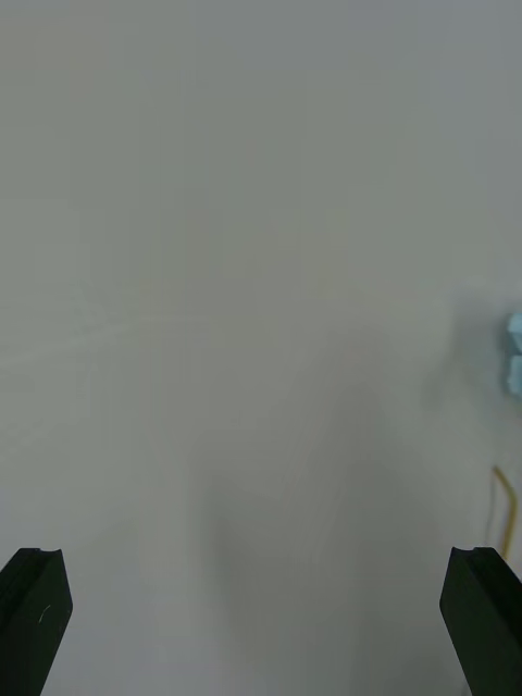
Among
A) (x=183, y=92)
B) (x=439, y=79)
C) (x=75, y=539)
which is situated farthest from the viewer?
(x=439, y=79)

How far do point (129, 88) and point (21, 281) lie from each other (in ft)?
0.41

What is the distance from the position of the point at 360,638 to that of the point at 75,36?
0.37m

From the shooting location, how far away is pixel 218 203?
9.43 inches

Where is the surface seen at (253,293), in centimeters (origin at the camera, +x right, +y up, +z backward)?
(-0.3, 3.1, -23.8)

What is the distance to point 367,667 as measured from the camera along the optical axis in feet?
0.75

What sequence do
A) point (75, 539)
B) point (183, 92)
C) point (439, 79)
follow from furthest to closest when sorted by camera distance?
1. point (439, 79)
2. point (183, 92)
3. point (75, 539)

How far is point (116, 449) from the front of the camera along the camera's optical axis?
0.707ft

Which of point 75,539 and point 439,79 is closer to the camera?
point 75,539

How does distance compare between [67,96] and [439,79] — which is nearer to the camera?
[67,96]

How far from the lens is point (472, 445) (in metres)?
0.26

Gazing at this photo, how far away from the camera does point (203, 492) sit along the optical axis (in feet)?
0.73

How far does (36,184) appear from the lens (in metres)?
0.22

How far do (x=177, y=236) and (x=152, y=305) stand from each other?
0.04 metres

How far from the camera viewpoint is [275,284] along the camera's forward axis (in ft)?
0.79

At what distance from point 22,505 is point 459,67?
1.218 ft

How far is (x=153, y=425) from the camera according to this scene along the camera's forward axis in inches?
8.67

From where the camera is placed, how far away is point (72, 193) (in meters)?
0.22

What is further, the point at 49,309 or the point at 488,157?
the point at 488,157

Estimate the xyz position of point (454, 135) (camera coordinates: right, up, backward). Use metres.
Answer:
(0.128, 0.139, -0.276)

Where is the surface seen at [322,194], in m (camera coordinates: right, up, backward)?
(0.038, 0.092, -0.253)

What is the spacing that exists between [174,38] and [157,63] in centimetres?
2.0

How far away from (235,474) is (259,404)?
39mm
